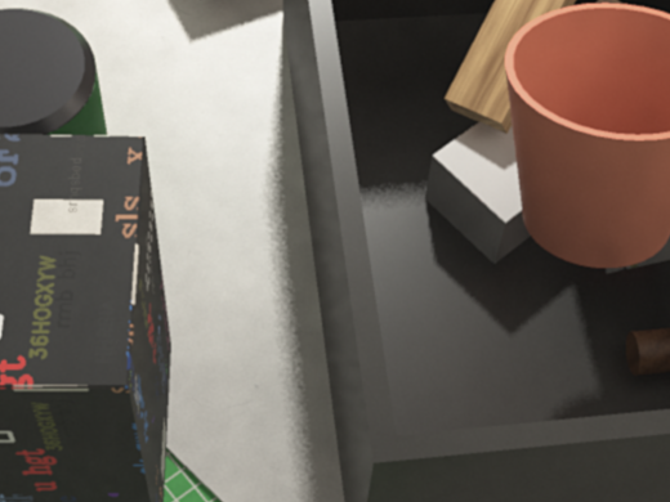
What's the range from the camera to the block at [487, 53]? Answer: Approximately 63.3 cm.
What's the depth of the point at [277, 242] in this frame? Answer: Approximately 65.0 cm.
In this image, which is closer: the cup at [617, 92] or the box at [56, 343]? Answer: The box.
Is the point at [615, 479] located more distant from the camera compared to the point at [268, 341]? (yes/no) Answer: No.
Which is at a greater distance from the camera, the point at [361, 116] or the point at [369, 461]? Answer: The point at [361, 116].
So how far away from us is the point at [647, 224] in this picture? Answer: Approximately 53.0 cm.
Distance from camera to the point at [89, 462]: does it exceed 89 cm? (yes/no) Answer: No.
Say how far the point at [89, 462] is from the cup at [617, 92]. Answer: Approximately 25.8 cm.
